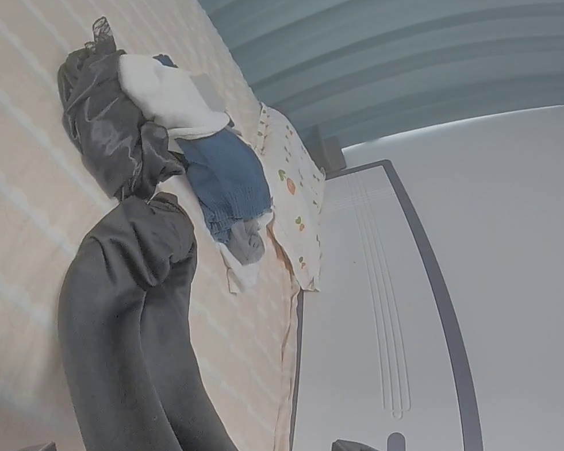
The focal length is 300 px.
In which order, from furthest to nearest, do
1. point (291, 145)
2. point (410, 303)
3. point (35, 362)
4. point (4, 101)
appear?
point (291, 145)
point (410, 303)
point (4, 101)
point (35, 362)

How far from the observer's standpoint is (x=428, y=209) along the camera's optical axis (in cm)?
113.1

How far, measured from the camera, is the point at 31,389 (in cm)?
15.8

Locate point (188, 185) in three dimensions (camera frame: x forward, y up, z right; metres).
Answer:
(0.518, 0.074, -0.159)

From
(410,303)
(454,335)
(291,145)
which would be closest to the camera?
(454,335)

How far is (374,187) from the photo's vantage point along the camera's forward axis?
1.31 meters

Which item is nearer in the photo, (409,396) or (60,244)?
(60,244)

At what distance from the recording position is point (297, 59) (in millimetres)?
1498

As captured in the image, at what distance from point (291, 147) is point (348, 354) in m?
0.74

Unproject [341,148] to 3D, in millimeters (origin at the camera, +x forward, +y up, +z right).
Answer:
(1774, 437, 344)

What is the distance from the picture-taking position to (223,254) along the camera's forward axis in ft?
1.83

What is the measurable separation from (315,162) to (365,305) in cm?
86.3

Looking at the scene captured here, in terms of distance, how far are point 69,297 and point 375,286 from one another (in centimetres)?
84.9

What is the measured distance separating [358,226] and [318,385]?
617mm

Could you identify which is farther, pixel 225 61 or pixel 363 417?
pixel 225 61

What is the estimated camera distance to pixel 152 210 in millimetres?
337

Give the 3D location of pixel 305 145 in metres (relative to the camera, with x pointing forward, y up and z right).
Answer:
(1.726, 0.441, 0.138)

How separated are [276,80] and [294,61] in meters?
0.14

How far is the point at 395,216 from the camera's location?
1130 mm

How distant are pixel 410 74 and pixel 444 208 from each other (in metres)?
0.81

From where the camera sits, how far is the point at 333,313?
2.866 feet

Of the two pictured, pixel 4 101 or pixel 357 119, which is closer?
pixel 4 101

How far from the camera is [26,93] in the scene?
24.3cm
